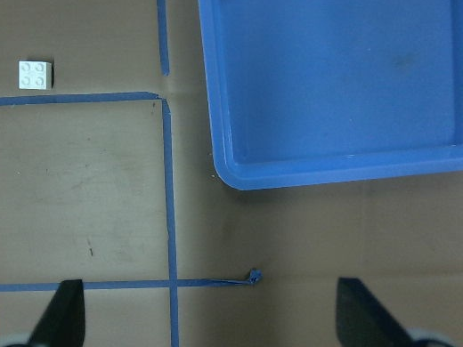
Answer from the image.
> Estimate how much forward motion is left before the fingertips come level with the tray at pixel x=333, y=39.
[A] 34.3 cm
[B] 22.1 cm
[A]
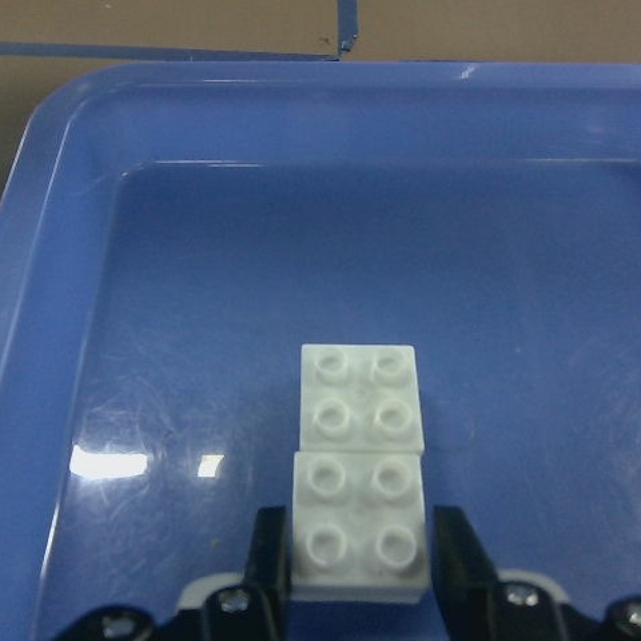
> Estimate how much forward motion is left before the fingertips come level with the tray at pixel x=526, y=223.
[A] 12.4 cm
[B] 8.2 cm
[C] 18.7 cm
[B]
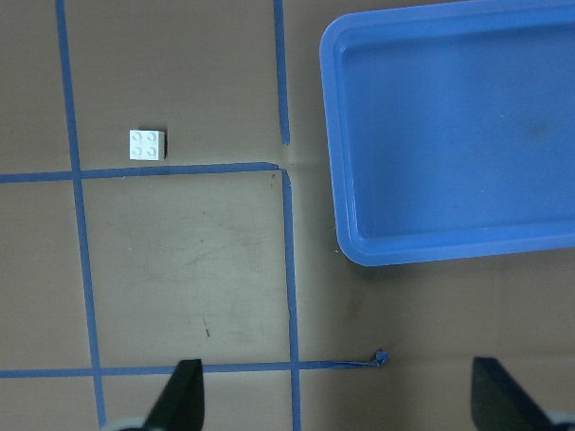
> Estimate how much forward motion is left before the fingertips come level with the tray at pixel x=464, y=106.
[A] 50.4 cm
[B] 34.4 cm
[C] 23.5 cm
[B]
